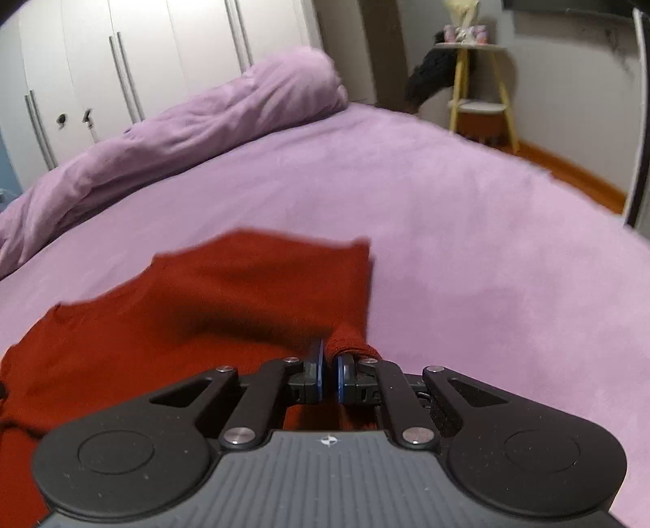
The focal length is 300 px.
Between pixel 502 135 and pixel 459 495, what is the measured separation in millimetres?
2210

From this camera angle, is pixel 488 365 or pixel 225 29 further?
pixel 225 29

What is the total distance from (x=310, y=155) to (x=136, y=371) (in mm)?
379

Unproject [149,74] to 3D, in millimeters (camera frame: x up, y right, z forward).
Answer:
(1271, -1136, 1339)

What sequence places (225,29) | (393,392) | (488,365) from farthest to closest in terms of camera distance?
(225,29) > (488,365) > (393,392)

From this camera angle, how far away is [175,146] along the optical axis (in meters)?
0.585

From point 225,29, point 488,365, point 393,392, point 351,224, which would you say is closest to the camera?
point 393,392

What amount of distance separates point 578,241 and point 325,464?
247mm

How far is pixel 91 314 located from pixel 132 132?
0.579 meters

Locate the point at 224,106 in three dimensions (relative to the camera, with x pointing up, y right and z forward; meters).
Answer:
(0.423, -0.261, 0.641)

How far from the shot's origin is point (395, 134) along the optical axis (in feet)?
1.442

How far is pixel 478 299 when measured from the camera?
167 millimetres

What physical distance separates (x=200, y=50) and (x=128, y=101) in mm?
571

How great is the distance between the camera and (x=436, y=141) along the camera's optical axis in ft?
1.310

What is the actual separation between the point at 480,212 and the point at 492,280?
8.8 cm

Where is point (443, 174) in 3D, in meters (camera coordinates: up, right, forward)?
(0.110, 0.125, 0.300)

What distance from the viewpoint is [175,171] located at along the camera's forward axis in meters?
0.620

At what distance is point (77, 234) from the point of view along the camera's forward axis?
0.507m

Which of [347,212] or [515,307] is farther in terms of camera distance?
[347,212]

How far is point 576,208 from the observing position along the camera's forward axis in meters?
0.216

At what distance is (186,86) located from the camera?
4.884 ft

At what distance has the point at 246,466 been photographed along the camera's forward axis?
0.152 ft
